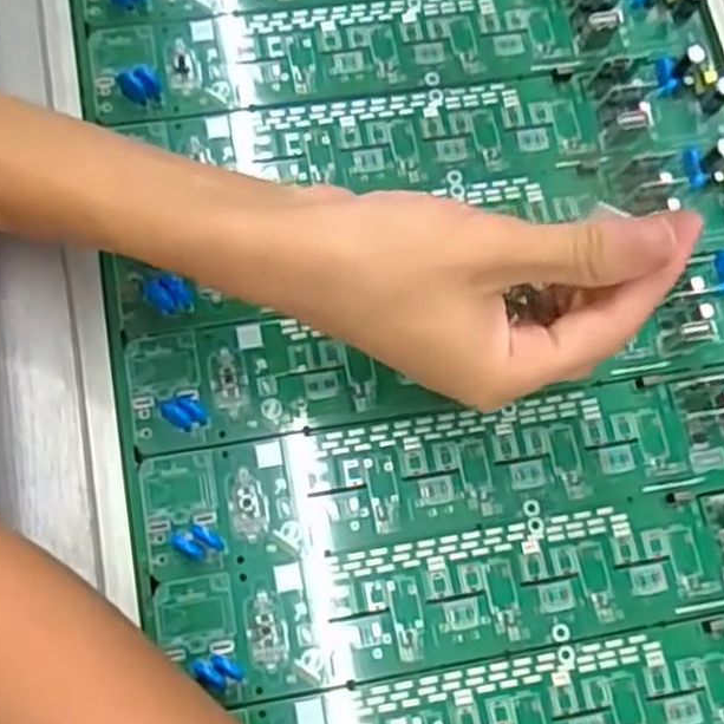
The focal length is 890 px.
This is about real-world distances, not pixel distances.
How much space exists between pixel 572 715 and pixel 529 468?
0.301ft

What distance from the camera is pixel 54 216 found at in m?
0.284

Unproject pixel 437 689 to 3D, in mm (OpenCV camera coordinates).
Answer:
(28, 121, 334)

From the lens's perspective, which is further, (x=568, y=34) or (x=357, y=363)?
(x=568, y=34)

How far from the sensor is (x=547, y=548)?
352mm

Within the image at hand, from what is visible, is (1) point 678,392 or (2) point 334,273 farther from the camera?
(1) point 678,392

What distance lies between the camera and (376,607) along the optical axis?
34.0 centimetres

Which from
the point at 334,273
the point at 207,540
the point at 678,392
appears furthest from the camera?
the point at 678,392

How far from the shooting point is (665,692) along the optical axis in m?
0.343

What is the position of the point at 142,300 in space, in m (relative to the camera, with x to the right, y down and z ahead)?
(-0.089, -0.025, 0.360)

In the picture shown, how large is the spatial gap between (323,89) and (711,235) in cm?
18.5

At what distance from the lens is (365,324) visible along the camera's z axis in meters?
0.279

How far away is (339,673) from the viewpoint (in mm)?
331

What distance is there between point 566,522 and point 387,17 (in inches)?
9.34

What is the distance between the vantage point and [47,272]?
35.0 centimetres

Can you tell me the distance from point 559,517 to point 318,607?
0.101 metres

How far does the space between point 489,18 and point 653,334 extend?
0.536 ft

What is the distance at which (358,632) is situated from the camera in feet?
1.103

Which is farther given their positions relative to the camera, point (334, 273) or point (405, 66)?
point (405, 66)

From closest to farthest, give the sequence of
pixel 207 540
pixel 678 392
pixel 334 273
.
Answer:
pixel 334 273
pixel 207 540
pixel 678 392

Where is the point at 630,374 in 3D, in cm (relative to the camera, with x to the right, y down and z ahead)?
(11.0, 0.5, 37.3)

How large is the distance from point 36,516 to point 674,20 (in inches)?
14.08

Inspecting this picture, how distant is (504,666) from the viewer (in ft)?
1.112
